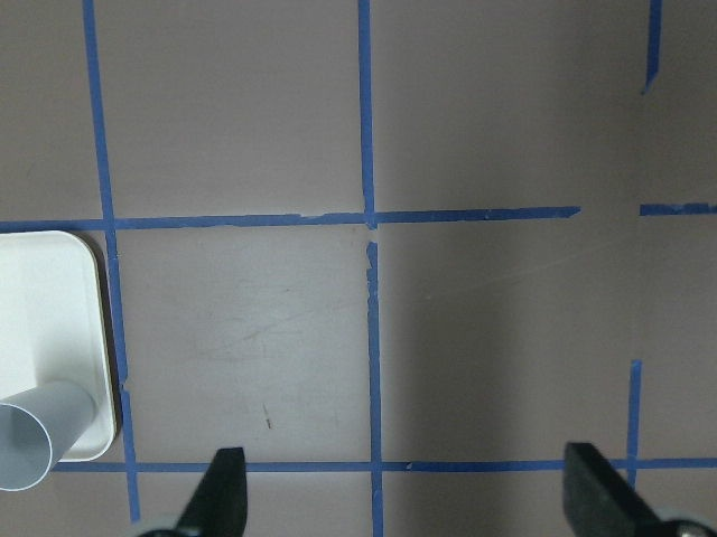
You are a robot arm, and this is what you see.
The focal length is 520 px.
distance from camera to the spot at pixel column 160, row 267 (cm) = 48.2
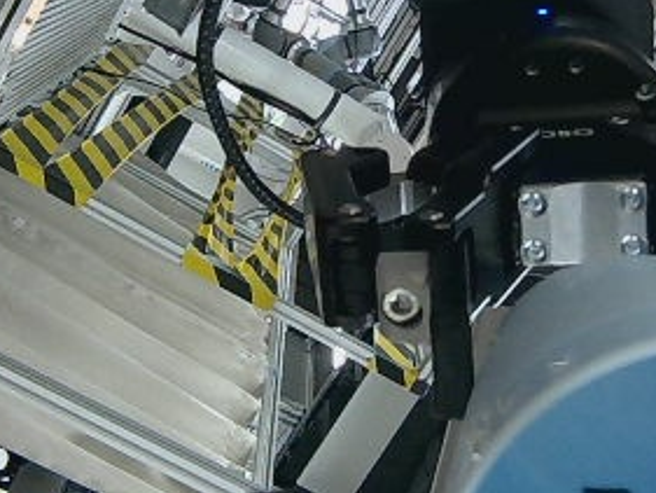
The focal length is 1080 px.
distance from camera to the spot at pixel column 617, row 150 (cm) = 26.1
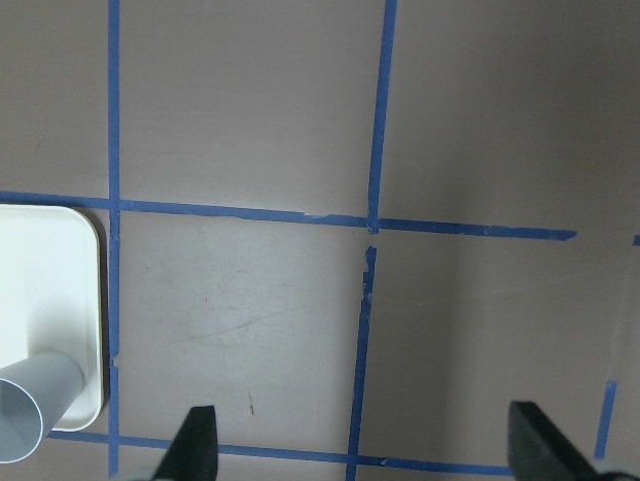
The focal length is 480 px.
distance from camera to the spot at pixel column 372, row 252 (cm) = 44.4
